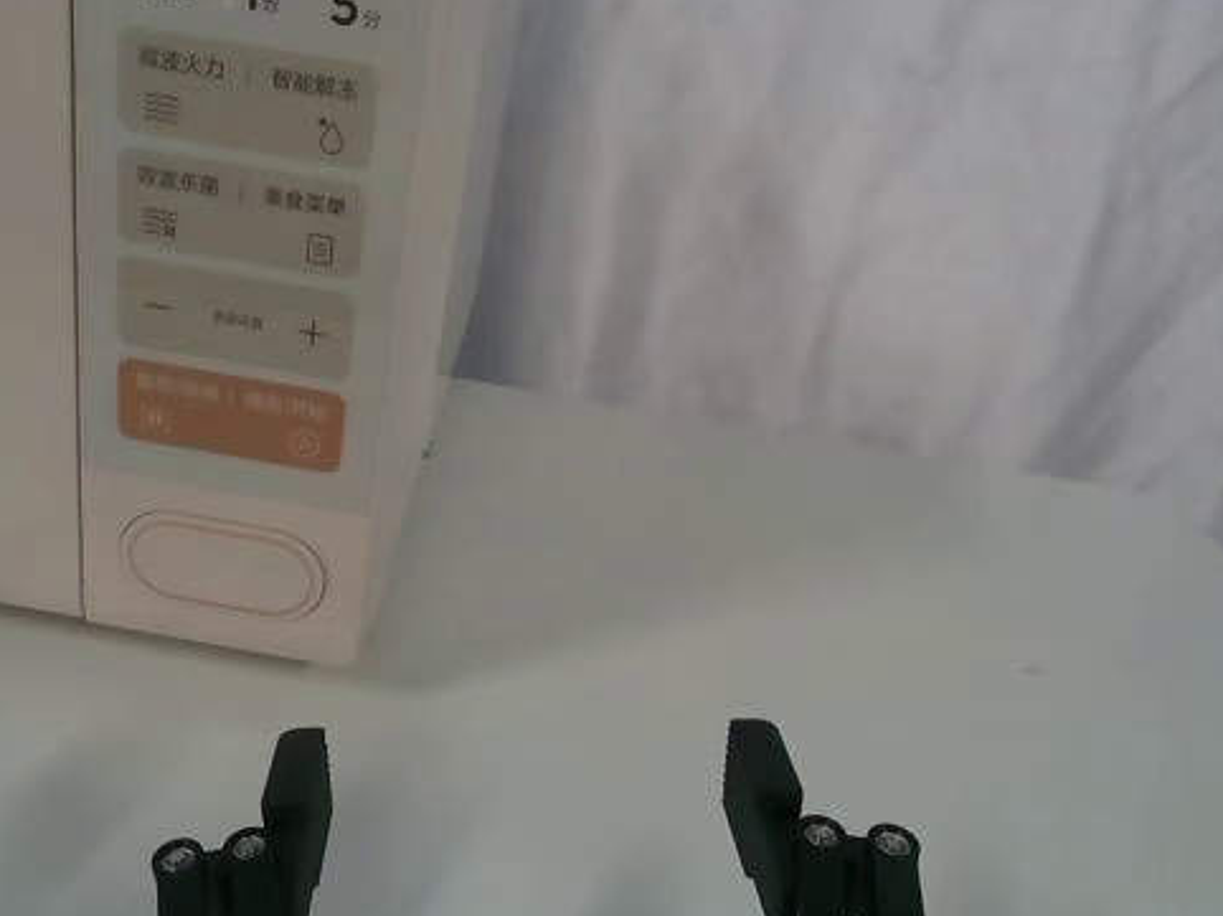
Question: How long is it, the wide oval button at (x=222, y=569)? Give it in cm.
Answer: 5.6 cm

